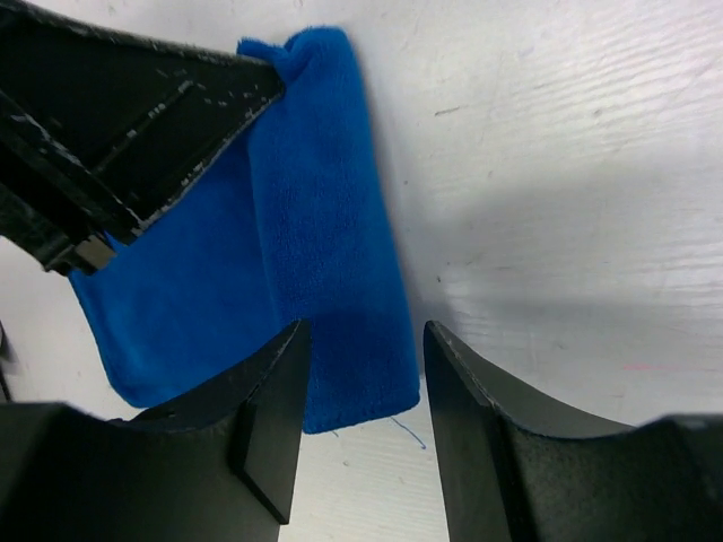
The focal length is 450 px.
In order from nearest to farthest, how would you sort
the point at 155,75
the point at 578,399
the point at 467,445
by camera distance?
the point at 467,445, the point at 155,75, the point at 578,399

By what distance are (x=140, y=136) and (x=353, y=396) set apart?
0.124m

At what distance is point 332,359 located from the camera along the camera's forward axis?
183 mm

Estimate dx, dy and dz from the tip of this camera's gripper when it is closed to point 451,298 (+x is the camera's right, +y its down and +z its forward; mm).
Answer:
(35, -9, 36)

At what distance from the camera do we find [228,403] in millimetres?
79

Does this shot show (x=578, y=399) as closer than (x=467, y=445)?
No

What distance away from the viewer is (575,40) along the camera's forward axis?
0.142m

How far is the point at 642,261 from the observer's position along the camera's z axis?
148 mm

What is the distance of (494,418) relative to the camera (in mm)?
71

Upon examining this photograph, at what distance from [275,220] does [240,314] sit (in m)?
0.075

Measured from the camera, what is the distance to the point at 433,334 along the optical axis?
5.23 inches

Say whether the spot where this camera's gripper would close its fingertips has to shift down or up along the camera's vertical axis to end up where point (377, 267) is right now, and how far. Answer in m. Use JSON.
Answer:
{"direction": "up", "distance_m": 0.022}

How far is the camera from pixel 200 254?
236 millimetres

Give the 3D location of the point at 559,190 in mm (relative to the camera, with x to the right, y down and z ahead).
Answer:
(66, -31, 155)

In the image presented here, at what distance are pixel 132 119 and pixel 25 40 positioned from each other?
31mm

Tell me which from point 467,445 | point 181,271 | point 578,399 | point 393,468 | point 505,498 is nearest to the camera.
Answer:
point 505,498

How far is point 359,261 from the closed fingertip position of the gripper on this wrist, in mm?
36

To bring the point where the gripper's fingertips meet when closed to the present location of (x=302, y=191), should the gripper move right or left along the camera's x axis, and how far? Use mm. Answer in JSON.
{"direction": "left", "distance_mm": 26}

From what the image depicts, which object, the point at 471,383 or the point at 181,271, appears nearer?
the point at 471,383

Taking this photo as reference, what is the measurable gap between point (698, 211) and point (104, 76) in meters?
0.188

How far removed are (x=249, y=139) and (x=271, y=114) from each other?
1.5cm

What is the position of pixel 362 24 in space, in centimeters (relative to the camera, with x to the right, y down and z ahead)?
(-0.3, -10.1, 17.6)

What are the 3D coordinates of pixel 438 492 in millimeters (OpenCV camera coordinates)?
(33, 103, 212)

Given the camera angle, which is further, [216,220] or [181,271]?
[181,271]

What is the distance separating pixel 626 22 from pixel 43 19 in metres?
0.168

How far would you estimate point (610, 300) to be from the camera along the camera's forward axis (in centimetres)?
15.6

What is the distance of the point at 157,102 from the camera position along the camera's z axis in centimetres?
14.5
